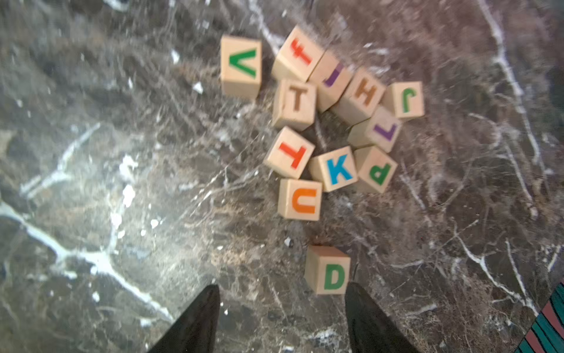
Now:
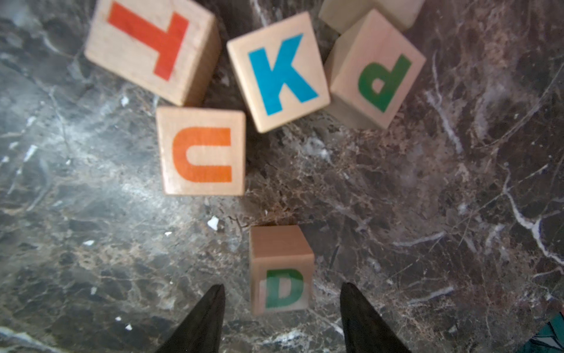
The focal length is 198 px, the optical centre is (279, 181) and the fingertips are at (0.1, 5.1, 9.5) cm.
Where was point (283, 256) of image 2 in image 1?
[335, 257]
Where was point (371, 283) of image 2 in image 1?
[379, 294]
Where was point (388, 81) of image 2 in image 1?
[382, 172]
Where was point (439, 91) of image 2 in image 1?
[407, 175]
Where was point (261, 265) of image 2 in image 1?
[323, 261]
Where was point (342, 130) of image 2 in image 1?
[358, 192]
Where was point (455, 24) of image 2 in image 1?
[410, 144]
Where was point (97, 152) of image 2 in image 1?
[237, 196]
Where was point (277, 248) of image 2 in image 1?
[329, 254]
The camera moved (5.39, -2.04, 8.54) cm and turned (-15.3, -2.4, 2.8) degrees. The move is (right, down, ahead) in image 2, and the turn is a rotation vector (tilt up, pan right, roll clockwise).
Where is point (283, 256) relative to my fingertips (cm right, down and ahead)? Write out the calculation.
Same point in image 1: (335, 257)
Lens distortion: small
Corrected for the turn = (335, 257) rotated by (15.3, 2.4, -2.8) degrees = (343, 199)
Parallax in x = 343 − 283 = 60 px
Pixels from centre = 343 − 279 = 64 px
Depth = (focal length × move right − pixels from centre × move ahead) ÷ parallax = (198 × 5.39 − 64 × 8.54) ÷ 60 = (1067.22 − 546.56) ÷ 60 = 520.66 ÷ 60 = 8.7 cm
Right of the camera ≈ 0.2 cm
Down from the camera ≈ 3.1 cm
Offset = (right, down, depth) − fingertips = (0.2, 3.1, 8.7) − (0.1, 5.1, 9.5) = (0.1, -2.0, -0.8) cm
Between the fingers? no
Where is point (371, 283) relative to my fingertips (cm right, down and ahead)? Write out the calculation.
Same point in image 1: (379, 294)
Lens distortion: small
Corrected for the turn = (379, 294) rotated by (15.3, 2.4, -2.8) degrees = (383, 229)
Parallax in y = 229 − 283 = -54 px
Pixels from centre = 229 − 181 = 48 px
Depth = (focal length × move down − pixels from centre × move ahead) ÷ parallax = (198 × (-2.04) − 48 × 8.54) ÷ (-54) = (-403.92 − 409.92) ÷ (-54) = -813.84 ÷ (-54) = 15.1 cm
Right of the camera ≈ 7.0 cm
Down from the camera ≈ 7.3 cm
Offset = (right, down, depth) − fingertips = (7.0, 7.3, 15.1) − (0.1, 5.1, 9.5) = (6.9, 2.2, 5.6) cm
Between the fingers? no
